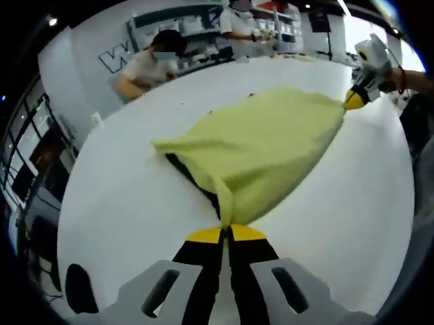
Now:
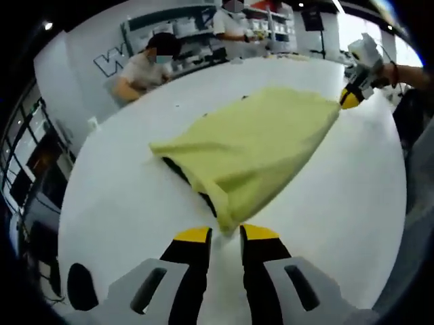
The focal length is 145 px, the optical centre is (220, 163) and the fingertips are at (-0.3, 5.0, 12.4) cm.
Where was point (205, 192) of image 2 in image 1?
[212, 190]
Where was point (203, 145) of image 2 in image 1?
[208, 142]
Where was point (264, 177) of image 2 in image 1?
[271, 177]
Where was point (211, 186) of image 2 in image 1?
[218, 184]
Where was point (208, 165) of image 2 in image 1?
[215, 163]
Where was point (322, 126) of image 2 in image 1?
[329, 127]
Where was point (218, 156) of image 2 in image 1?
[225, 153]
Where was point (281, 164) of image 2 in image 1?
[289, 163]
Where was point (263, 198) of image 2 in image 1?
[273, 198]
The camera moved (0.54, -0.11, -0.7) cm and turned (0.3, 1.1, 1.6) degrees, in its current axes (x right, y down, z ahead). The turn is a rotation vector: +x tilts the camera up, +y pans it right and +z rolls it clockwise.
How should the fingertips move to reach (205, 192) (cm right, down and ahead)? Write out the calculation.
In image 1: (212, 190)
Lens distortion: small
With the camera's turn undone = (212, 190) rotated by (-0.3, -1.1, -1.6) degrees = (210, 191)
Parallax in x = 210 - 205 = 5 px, too small to triangulate
Depth ≈ 16.0 cm
Right of the camera = (x - centre x) × depth / focal length = (205 - 220) × 16.0 / 145 = -1.7 cm
Down from the camera = (y - centre y) × depth / focal length = (192 - 163) × 16.0 / 145 = 3.2 cm
From the fingertips = (right, down, depth) - fingertips = (-1.7, 3.2, 16.0) - (-0.3, 5.0, 12.4) = (-1.4, -1.8, 3.6) cm
Is that point where the fingertips would close? no
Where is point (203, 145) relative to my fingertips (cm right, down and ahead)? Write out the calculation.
In image 1: (208, 142)
Lens distortion: small
With the camera's turn undone = (208, 142) rotated by (-0.3, -1.1, -1.6) degrees = (205, 143)
Parallax in x = 205 - 203 = 2 px, too small to triangulate
Depth ≈ 21.1 cm
Right of the camera = (x - centre x) × depth / focal length = (203 - 220) × 21.1 / 145 = -2.5 cm
Down from the camera = (y - centre y) × depth / focal length = (145 - 163) × 21.1 / 145 = -2.6 cm
From the fingertips = (right, down, depth) - fingertips = (-2.5, -2.6, 21.1) - (-0.3, 5.0, 12.4) = (-2.2, -7.6, 8.7) cm
Is that point where the fingertips would close? no
